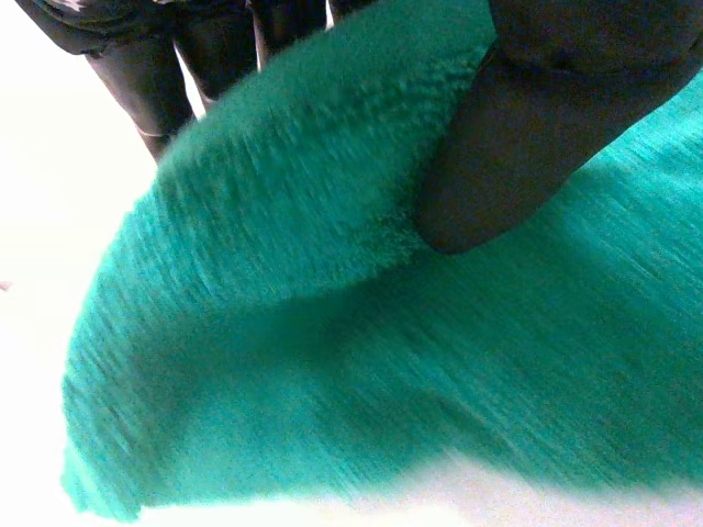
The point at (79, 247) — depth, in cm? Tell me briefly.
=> In this image, the depth of the point at (79, 247) is roughly 56.3 centimeters.
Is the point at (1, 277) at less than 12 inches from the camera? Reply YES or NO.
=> NO.
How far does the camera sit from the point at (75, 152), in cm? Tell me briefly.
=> The point at (75, 152) has a depth from the camera of 57.1 centimeters.
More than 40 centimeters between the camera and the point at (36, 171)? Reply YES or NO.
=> YES.
